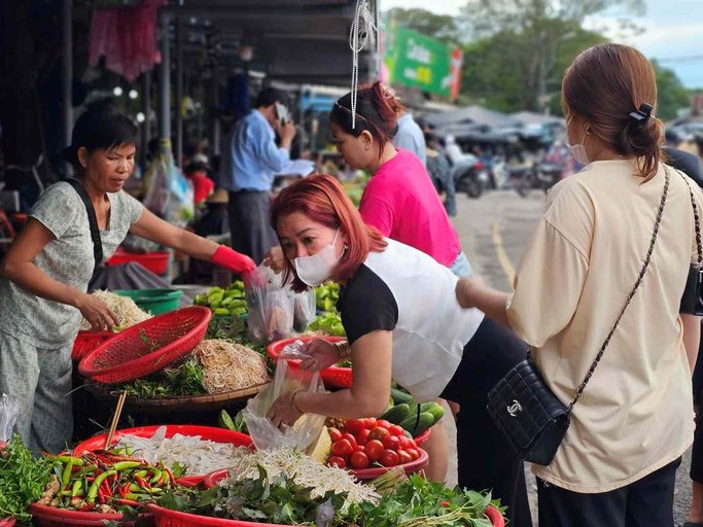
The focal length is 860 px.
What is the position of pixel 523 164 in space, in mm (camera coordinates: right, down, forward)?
(7623, -4406, 38037)

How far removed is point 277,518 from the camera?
238 cm

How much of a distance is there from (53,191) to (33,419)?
3.40ft

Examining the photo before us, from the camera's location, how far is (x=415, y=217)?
3983mm

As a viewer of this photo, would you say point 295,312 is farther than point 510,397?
Yes

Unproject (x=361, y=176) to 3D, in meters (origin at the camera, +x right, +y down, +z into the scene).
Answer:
(0.21, -1.82, 17.89)

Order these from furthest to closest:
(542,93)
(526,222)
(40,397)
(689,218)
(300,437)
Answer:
1. (542,93)
2. (526,222)
3. (40,397)
4. (300,437)
5. (689,218)

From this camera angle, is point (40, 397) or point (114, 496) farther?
point (40, 397)

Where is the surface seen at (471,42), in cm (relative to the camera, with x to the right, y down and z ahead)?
(924, -1694, 6575)

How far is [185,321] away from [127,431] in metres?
0.66

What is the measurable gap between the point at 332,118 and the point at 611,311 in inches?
80.0

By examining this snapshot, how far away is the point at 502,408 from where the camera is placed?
2.42 metres

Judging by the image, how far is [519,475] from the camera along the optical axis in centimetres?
306

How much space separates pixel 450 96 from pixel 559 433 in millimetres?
42059

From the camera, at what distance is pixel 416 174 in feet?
13.2

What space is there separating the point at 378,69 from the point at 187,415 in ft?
23.1

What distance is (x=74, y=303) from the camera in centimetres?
336

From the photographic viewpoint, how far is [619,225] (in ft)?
7.32

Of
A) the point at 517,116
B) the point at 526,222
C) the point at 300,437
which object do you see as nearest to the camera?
the point at 300,437

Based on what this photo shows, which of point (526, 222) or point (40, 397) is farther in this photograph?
point (526, 222)

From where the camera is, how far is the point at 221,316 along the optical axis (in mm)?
5182

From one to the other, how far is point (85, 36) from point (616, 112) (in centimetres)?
1183

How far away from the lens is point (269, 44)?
1293cm
